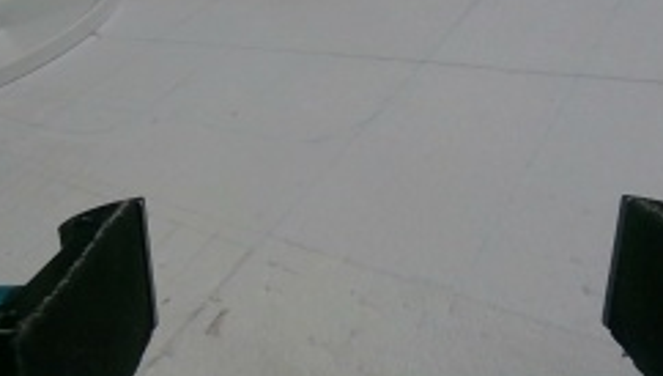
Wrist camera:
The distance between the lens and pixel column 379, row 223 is 20.8 centimeters.
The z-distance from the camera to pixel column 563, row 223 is 18.7 centimeters.
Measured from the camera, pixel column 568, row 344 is 15.5 centimeters away.
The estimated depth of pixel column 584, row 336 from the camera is 15.6 centimeters.
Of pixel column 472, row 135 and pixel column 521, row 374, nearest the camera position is pixel column 521, row 374.
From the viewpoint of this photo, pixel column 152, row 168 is 27.4 centimeters away.
